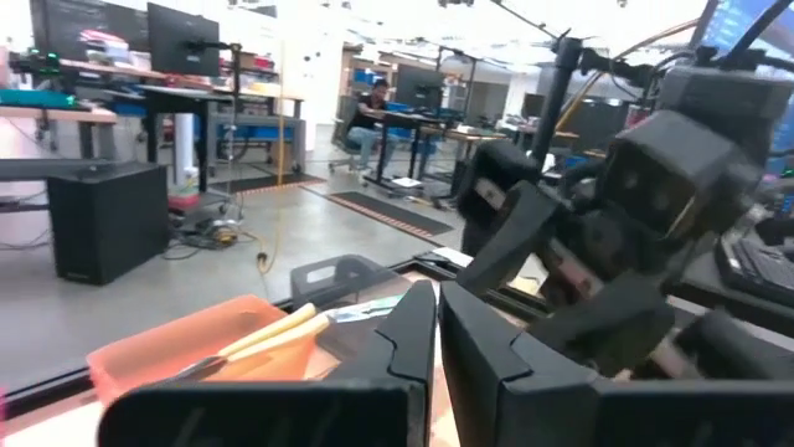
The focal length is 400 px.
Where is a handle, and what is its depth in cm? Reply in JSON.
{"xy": [307, 311], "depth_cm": 46.4}
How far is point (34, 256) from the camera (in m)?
2.399
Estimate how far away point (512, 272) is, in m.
0.230
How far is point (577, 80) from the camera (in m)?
1.068
